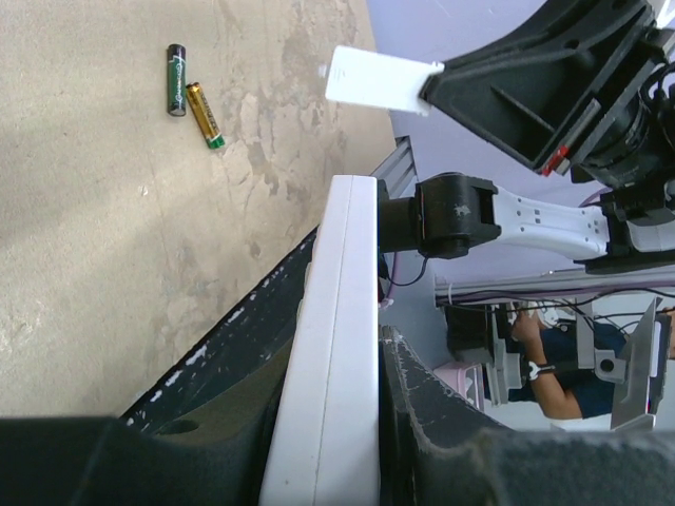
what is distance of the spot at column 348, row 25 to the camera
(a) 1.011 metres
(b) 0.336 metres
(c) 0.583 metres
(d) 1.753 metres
c
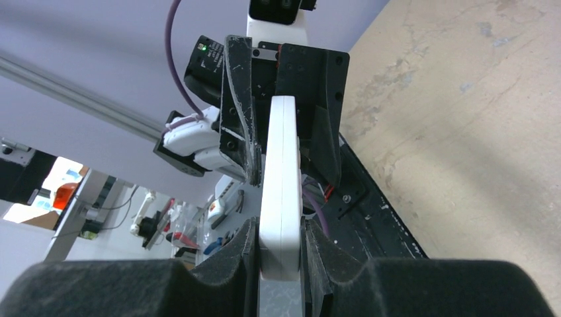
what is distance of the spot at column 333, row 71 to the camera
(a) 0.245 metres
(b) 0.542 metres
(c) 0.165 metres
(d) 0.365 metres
a
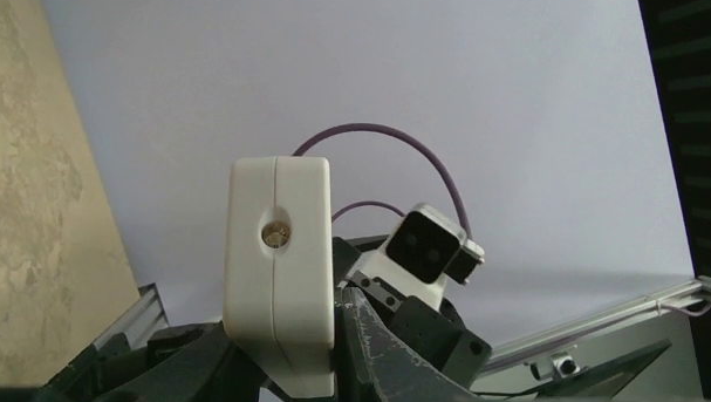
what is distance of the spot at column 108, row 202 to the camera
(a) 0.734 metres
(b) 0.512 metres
a
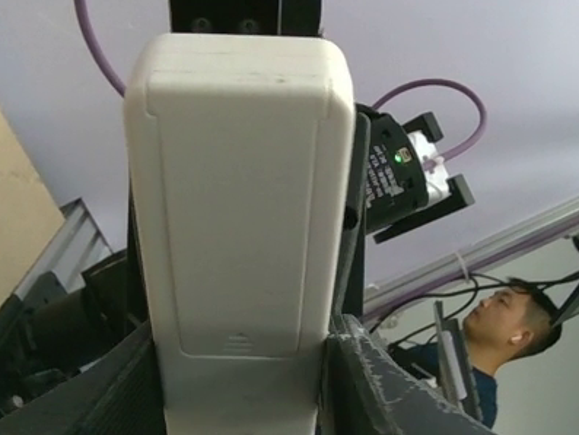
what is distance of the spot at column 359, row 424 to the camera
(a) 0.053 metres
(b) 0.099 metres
b
